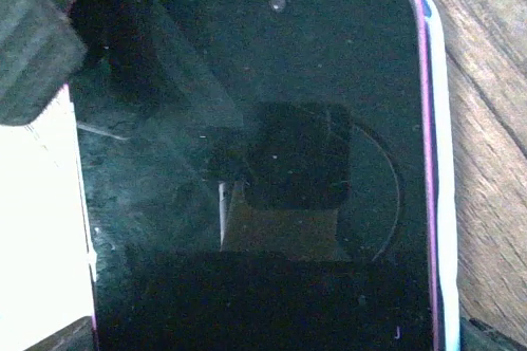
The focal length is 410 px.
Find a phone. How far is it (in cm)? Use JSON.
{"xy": [262, 107], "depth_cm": 8.3}
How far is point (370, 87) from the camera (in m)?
0.080
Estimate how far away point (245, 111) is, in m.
0.083
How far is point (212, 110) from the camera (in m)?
0.084
